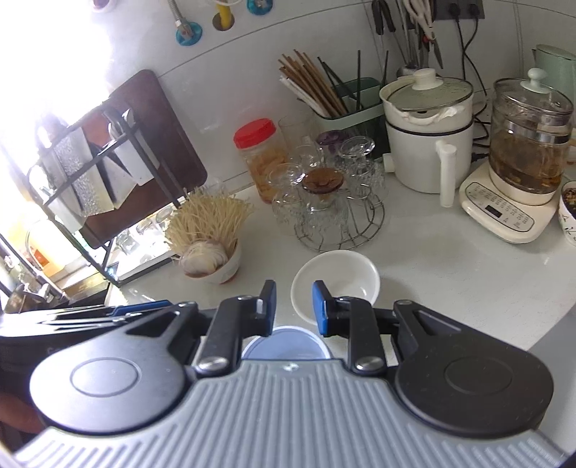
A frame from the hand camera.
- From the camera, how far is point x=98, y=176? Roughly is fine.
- About 42 centimetres
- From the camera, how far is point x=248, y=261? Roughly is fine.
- About 50 centimetres
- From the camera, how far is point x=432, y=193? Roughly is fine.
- About 46 centimetres
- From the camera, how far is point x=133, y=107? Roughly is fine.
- About 45 centimetres
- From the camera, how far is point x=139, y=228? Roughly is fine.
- About 58 centimetres
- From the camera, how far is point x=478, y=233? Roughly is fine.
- About 37 centimetres
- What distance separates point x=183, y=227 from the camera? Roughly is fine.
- About 45 centimetres
